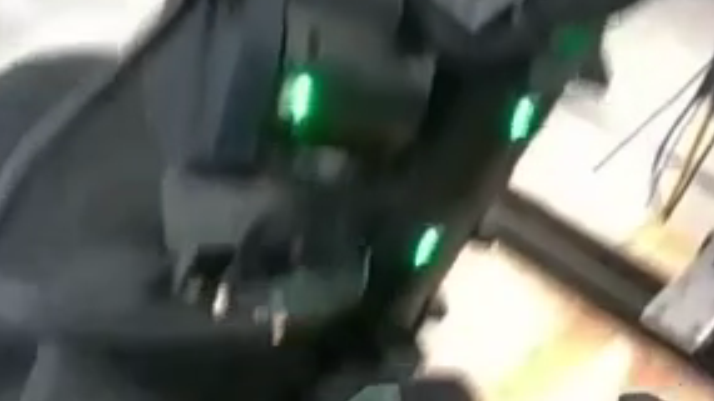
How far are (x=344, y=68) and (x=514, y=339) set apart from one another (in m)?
0.45

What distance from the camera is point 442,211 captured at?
27.8cm

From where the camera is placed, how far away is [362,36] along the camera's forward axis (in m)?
0.23

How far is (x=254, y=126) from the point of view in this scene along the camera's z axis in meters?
0.24

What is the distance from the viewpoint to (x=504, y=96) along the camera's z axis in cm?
25.3

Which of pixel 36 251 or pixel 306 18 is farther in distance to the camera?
pixel 36 251

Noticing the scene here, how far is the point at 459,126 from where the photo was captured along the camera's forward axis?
0.840ft

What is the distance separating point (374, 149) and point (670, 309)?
0.47 m

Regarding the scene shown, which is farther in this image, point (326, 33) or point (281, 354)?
point (281, 354)

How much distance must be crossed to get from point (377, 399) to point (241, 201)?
0.548 feet

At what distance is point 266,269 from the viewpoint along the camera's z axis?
0.28 m

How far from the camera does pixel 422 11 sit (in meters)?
0.24

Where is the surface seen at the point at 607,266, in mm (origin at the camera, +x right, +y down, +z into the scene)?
(231, 61, 724)

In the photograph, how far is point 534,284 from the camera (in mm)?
699

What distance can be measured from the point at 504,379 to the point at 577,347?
8.5 centimetres

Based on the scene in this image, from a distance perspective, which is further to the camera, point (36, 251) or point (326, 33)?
point (36, 251)

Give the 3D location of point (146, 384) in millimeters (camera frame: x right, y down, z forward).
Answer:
(-78, 69, 309)

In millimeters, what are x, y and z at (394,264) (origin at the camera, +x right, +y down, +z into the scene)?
(14, 23, 291)

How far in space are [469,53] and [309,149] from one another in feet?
0.18

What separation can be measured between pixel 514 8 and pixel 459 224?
0.08m

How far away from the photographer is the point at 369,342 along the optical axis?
1.038ft
